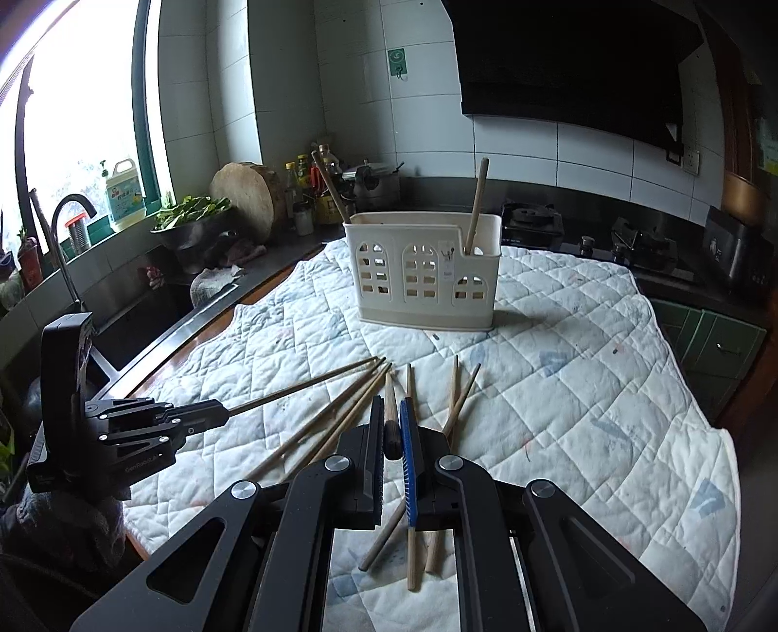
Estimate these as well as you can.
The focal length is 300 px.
Which object lies further away from the lens, the white quilted cloth at [582, 400] or the cream plastic slotted utensil holder at [414, 277]?
(A) the white quilted cloth
(B) the cream plastic slotted utensil holder
Answer:
B
Looking at the cream plastic slotted utensil holder at [414, 277], how wide is it?
(A) 18.6 cm
(B) 28.0 cm
Answer:
A
